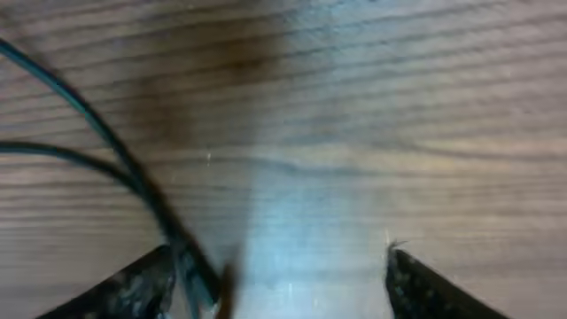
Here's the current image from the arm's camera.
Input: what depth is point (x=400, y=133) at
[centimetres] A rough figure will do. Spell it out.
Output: thirteen centimetres
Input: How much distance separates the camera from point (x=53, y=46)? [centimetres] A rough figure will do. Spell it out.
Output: eleven centimetres
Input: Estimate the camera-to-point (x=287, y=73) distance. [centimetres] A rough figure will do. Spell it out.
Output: eleven centimetres
